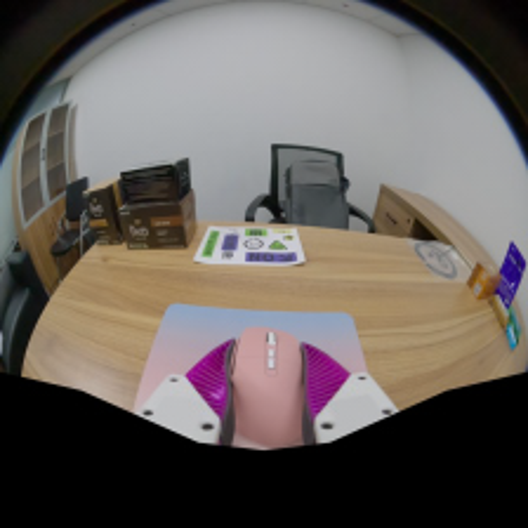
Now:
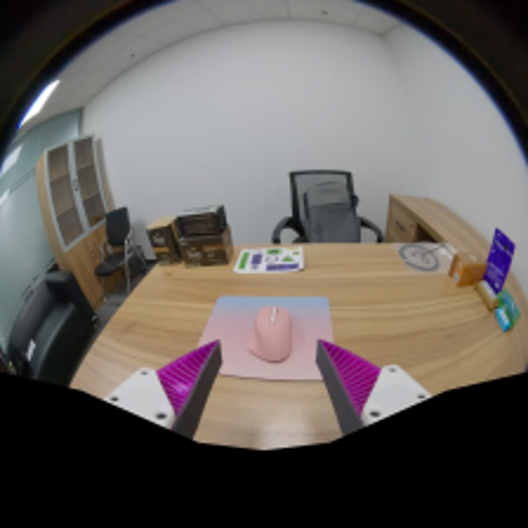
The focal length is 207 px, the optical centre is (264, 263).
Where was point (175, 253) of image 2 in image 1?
[115, 228]
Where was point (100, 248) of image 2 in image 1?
[57, 224]
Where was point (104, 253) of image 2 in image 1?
[62, 229]
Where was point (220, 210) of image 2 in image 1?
[181, 164]
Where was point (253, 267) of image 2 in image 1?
[225, 255]
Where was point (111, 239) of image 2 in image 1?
[69, 213]
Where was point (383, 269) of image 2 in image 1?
[406, 272]
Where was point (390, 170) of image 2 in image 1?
[380, 160]
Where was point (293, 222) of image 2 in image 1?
[270, 201]
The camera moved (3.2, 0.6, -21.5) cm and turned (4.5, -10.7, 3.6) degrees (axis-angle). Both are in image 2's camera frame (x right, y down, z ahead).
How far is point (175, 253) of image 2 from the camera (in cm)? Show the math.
In image 1: (115, 228)
Lens distortion: too large to triangulate
Estimated depth ≈ 65.9 cm
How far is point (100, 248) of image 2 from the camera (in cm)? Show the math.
In image 1: (57, 224)
Lens distortion: too large to triangulate
Estimated depth ≈ 171.1 cm
